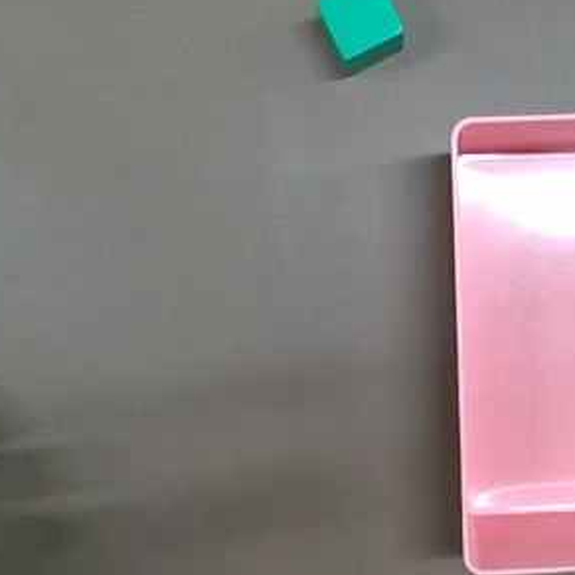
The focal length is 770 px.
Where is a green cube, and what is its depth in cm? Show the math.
Location: (358, 16)
Endpoints: (331, 37), (393, 6)
Size in the image = √((393 − 331)² + (37 − 6)²) = 69 px
Real size ≈ 4.9 cm
Depth = focal length × real size ÷ size in the image = 770 × 4.9 ÷ 69 = 54.7 cm
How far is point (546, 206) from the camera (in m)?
0.61
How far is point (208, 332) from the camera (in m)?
0.62
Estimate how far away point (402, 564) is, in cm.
65.4
